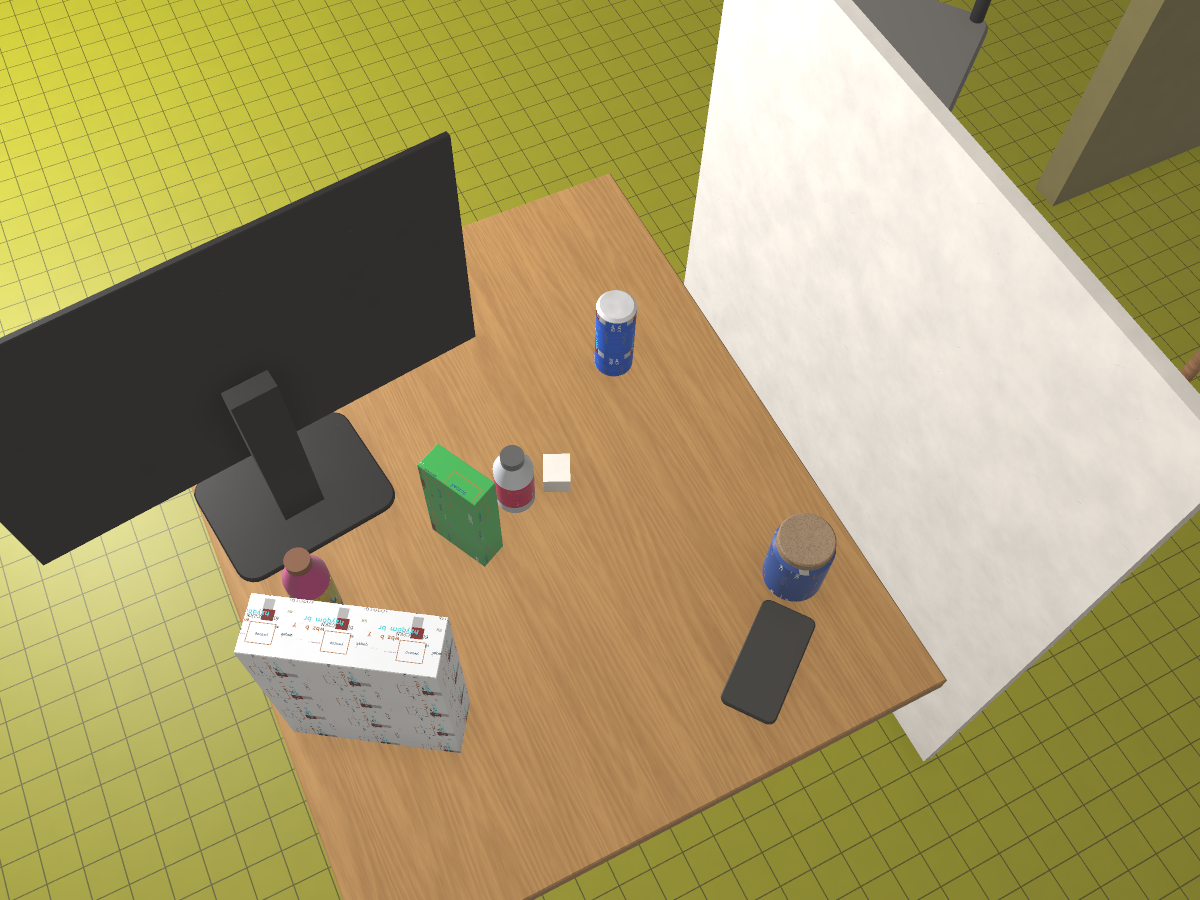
| the monitor @ (239, 371) z distance from camera | 1.22 meters. |
| the bottle @ (514, 479) / the surface at (123, 88) distance | 1.92 meters. |
| lens-to-phone @ (768, 662) distance | 1.38 meters. |
| spatial distance the monitor @ (239, 371) to the phone @ (768, 662) | 0.70 meters. |
| measured depth of the bottle @ (514, 479) | 1.41 meters. |
| measured depth of the surface at (1013, 595) | 1.51 meters. |
| distance from camera to the can @ (615, 332) | 1.49 meters. |
| sensor-to-surface at (738, 411) distance | 1.56 meters. |
